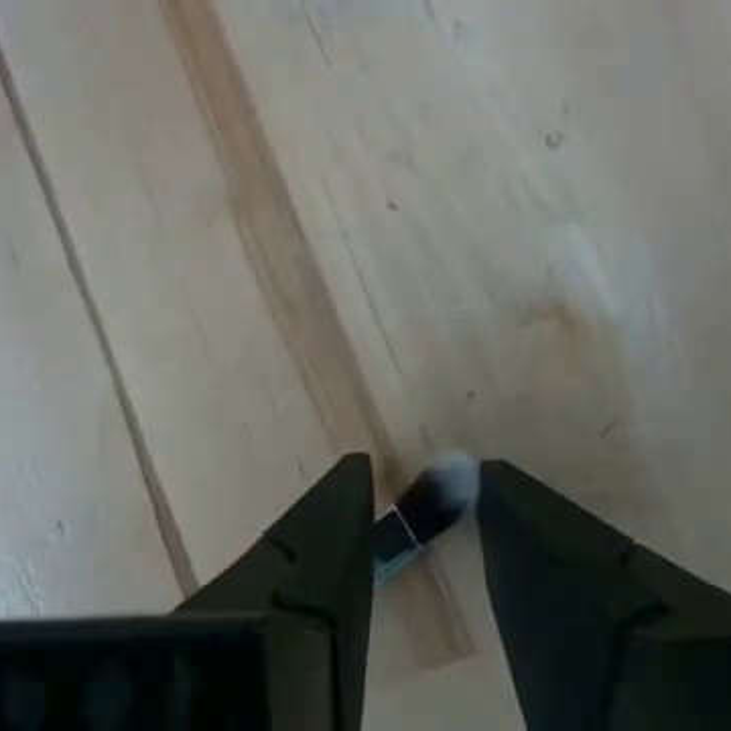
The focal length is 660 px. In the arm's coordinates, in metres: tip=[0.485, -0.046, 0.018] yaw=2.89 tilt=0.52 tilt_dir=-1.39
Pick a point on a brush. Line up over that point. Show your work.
Brush: pixel (439, 498)
Spot straight below the gripper: (436, 486)
Offset right in the image ≈ 0.000 m
Offset up in the image ≈ -0.002 m
Image right, in the arm's axes = (cos(yaw), sin(yaw)) = (cos(2.89), sin(2.89)) = (-0.969, 0.249)
Image up, in the arm's axes = (-sin(yaw), cos(yaw)) = (-0.249, -0.969)
Move = offset right × image right + offset up × image up = 0.000 × (-0.969, 0.249) + (-0.002) × (-0.249, -0.969) = (0.000, 0.002) m
Goal = tip + move = (0.485, -0.046) + (0.000, 0.002) = (0.485, -0.044) m
Length of the move = √(0.000² + 0.002²) = 0.002 m
Already lined up (within 0.02 m)? 0.002 < 0.02, so yes
